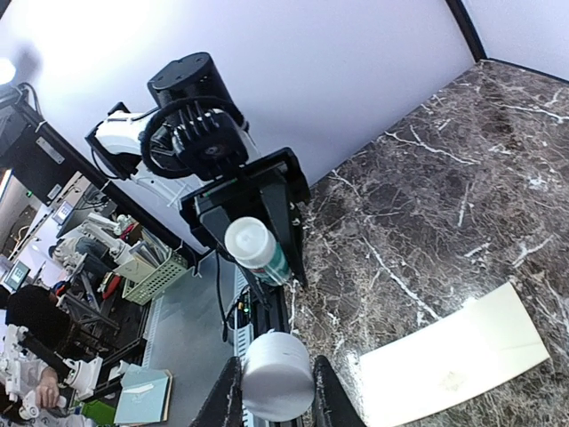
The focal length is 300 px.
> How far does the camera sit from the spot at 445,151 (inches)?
approx. 19.9 in
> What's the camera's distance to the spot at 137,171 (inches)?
approx. 20.5 in
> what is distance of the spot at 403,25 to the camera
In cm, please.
approx. 59.5 cm
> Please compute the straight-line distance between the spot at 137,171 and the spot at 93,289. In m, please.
approx. 3.393 m
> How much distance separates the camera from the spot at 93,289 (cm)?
approx. 313.3 cm
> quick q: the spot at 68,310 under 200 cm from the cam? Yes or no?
no
